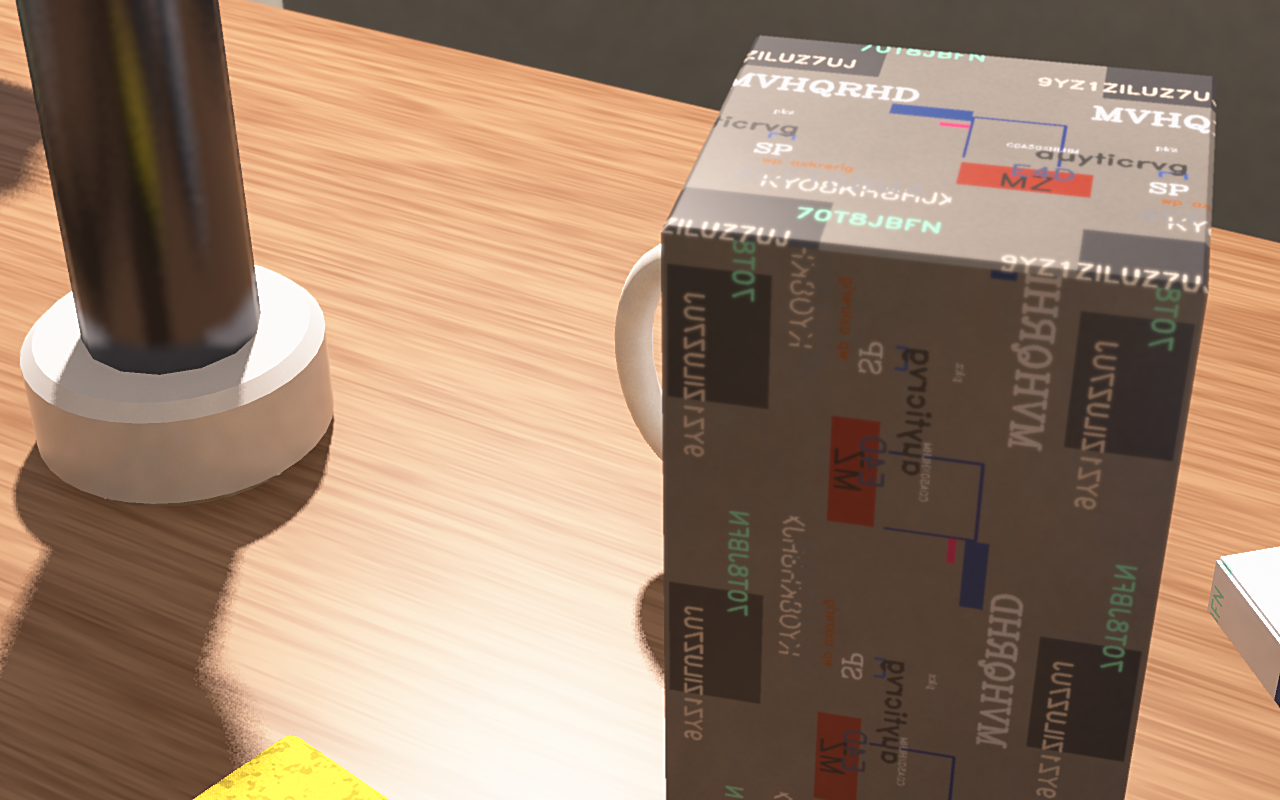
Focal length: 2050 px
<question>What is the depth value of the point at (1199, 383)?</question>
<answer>61.9 cm.</answer>
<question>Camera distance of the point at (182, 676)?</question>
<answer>51.5 cm.</answer>
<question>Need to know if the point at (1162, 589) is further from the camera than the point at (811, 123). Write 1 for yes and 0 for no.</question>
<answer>1</answer>
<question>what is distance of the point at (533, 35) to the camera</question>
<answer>100.3 cm.</answer>
